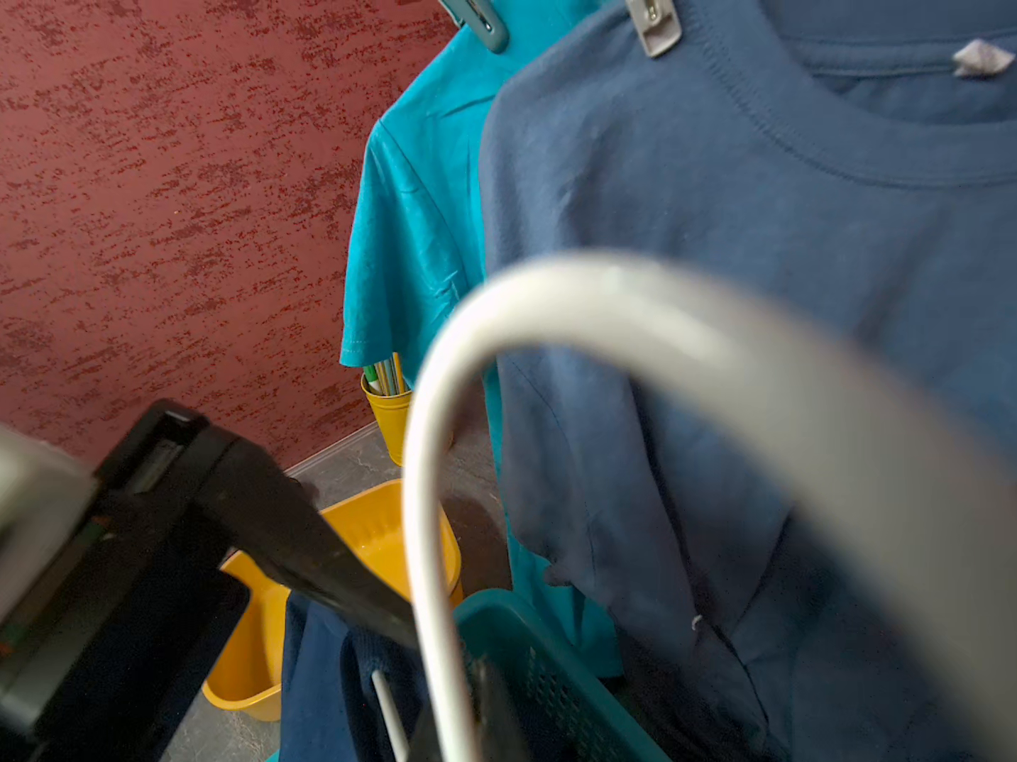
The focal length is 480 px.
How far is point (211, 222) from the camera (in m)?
0.56
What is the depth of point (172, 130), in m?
0.50
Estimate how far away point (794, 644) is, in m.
0.32
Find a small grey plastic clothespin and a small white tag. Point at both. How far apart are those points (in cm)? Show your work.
Small grey plastic clothespin: at (492, 28), depth: about 25.2 cm
Small white tag: at (979, 60), depth: about 16.1 cm
Difference in the image plane: about 17.7 cm
Depth difference = 25.2 - 16.1 = 9.1 cm
Distance = sqrt(difference in the image plane^2 + depth difference^2) = sqrt(17.7^2 + 9.1^2) = 19.9 cm
